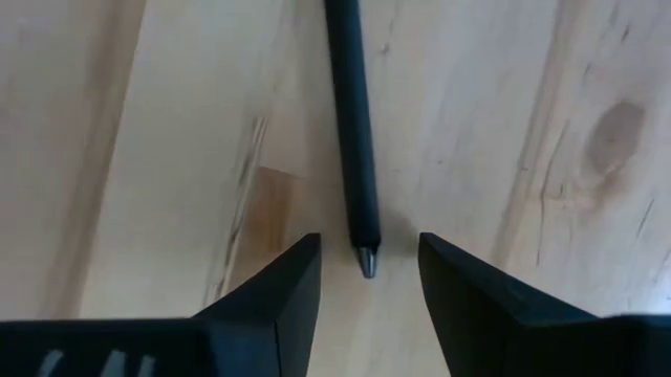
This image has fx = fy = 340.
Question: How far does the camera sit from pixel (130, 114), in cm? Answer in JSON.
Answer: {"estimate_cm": 10.1}

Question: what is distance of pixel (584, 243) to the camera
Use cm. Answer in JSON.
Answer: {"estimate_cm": 11.3}

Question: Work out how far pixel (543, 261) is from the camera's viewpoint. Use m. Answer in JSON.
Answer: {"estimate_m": 0.113}

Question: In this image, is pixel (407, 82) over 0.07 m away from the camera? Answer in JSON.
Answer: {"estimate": true}

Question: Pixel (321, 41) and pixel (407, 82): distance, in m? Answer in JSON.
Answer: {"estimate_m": 0.029}

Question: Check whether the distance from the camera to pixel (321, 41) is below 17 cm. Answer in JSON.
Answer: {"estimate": true}

